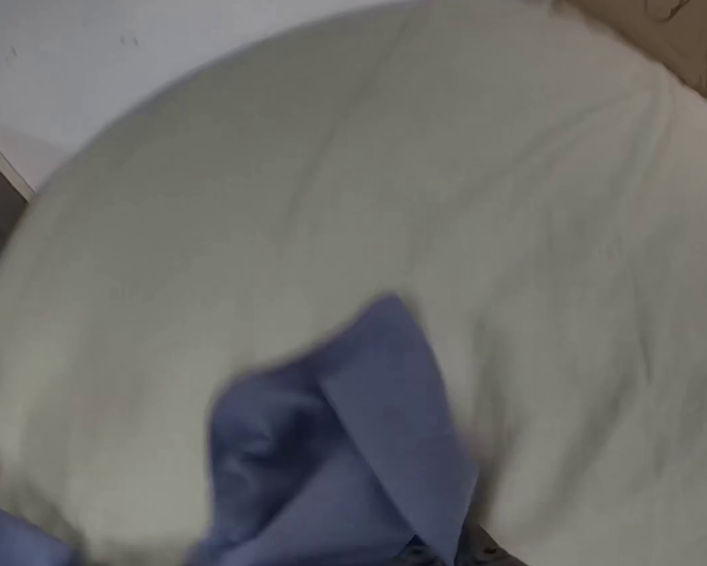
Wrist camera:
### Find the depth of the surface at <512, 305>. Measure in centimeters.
It's 18.3 centimeters away.

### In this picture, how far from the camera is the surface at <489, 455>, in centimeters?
I'd estimate 14.3 centimeters.

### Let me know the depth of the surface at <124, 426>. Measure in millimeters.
Roughly 232 millimeters from the viewpoint.

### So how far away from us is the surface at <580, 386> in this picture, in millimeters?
Looks like 147 millimeters.

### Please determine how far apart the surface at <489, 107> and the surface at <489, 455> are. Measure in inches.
It comes to 11.6 inches.

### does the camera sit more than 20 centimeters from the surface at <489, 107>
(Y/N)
Y

